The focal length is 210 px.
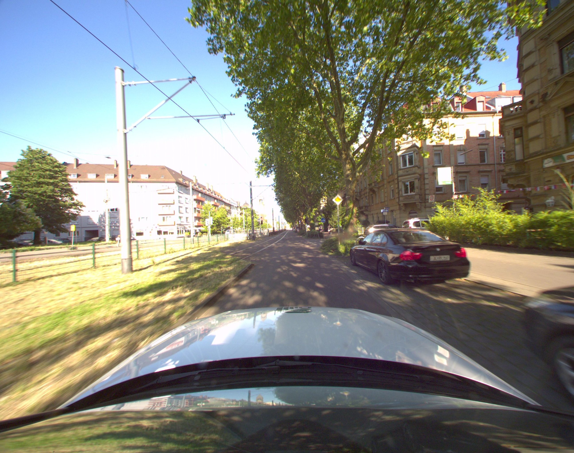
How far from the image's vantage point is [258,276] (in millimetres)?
6989

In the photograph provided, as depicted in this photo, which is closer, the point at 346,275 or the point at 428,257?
the point at 428,257

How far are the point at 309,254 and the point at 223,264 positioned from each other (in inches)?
199

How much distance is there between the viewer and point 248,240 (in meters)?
29.6

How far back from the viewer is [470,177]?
91.3ft

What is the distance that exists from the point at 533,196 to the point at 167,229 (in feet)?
216

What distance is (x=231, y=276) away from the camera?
21.8 ft

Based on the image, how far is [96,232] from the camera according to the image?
191ft

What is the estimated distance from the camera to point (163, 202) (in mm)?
57223

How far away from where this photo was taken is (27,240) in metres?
51.4

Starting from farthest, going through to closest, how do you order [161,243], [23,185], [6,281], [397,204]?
[23,185]
[397,204]
[161,243]
[6,281]

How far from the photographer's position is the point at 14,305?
4785 mm

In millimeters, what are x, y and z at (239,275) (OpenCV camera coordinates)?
(-1577, 1522, 6526)

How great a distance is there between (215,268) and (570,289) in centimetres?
853

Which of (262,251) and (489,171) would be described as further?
(489,171)

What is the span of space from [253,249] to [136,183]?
2213 inches

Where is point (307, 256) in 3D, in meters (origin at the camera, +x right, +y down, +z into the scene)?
(0.88, 1.68, 11.74)

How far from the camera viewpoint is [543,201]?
42.4ft

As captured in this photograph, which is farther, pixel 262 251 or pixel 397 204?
pixel 397 204

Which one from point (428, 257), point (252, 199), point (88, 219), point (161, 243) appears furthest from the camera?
point (88, 219)

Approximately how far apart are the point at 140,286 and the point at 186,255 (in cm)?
834

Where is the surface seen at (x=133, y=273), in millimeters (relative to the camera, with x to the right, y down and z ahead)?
(-5828, 1784, 7954)

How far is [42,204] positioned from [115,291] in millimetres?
45806
